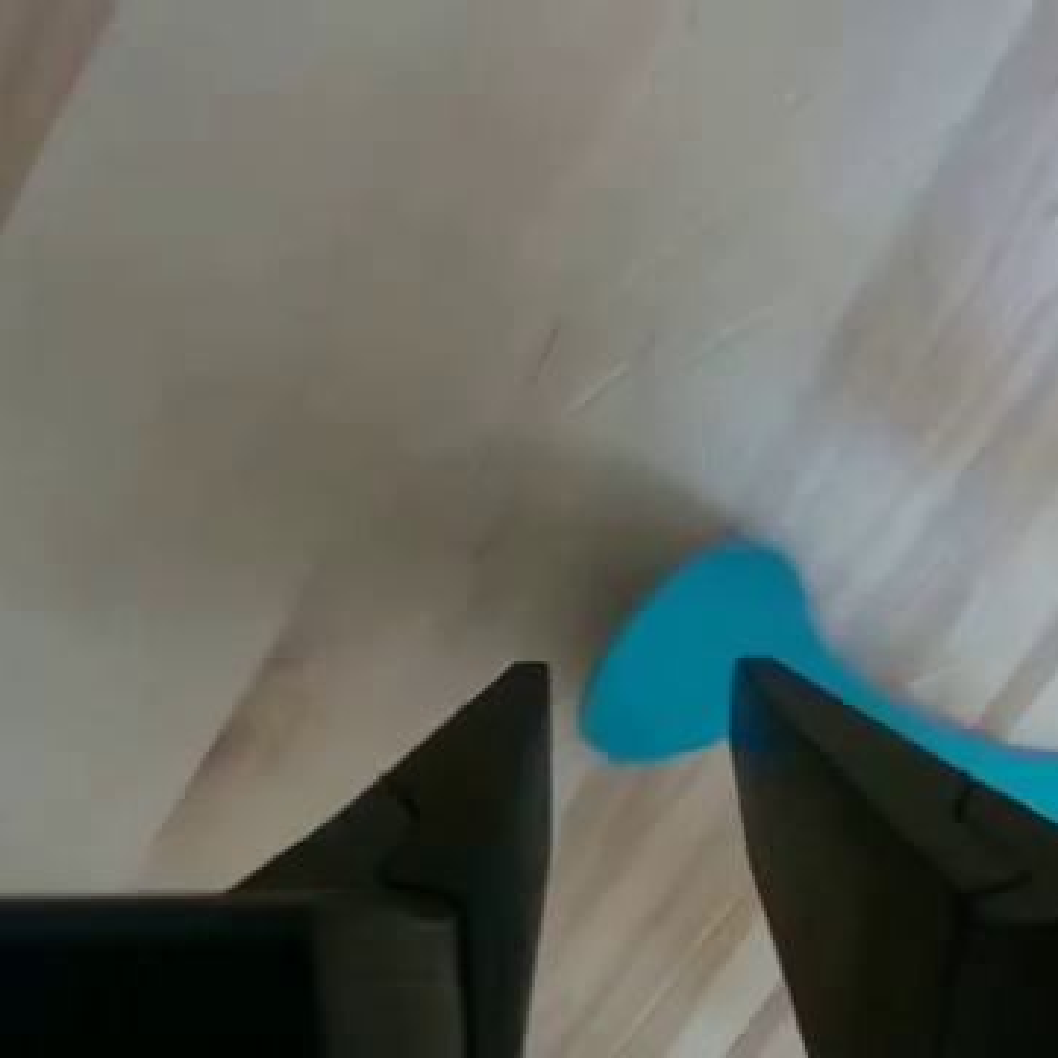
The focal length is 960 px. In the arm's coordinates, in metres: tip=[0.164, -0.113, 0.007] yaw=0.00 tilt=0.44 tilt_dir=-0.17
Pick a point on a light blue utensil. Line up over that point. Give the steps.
Light blue utensil: pixel (727, 612)
Spot straight below the gripper: (563, 609)
Error right in the picture: about 0.026 m
Error up in the picture: about -0.007 m
Picture right, in the arm's axes = (cos(yaw), sin(yaw)) = (cos(0.00), sin(0.00)) = (1.000, 0.000)
Picture up, in the arm's axes = (-sin(yaw), cos(yaw)) = (0.000, 1.000)
Move = error right * picture right + error up * picture up = 0.026 * (1.000, 0.000) + (-0.007) * (0.000, 1.000) = (0.026, -0.007) m
Goal = tip + move = (0.164, -0.113) + (0.026, -0.007) = (0.190, -0.120) m
Length of the move = sqrt(0.026^2 + (-0.007)^2) = 0.027 m
Lined up to begin with (within 0.02 m)? 0.027 >= 0.02, so no
